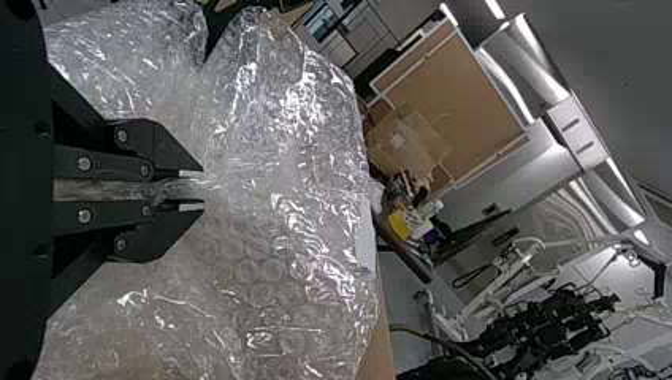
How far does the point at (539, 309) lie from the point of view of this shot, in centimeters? Roughly 249.8 centimeters
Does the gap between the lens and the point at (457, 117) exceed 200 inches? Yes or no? No
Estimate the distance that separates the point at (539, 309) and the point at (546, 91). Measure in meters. Roughly 2.591 meters
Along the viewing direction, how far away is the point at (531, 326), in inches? Roughly 100.3 inches
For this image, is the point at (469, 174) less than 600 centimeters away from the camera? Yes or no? Yes
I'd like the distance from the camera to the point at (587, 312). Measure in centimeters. Roughly 239.9 centimeters
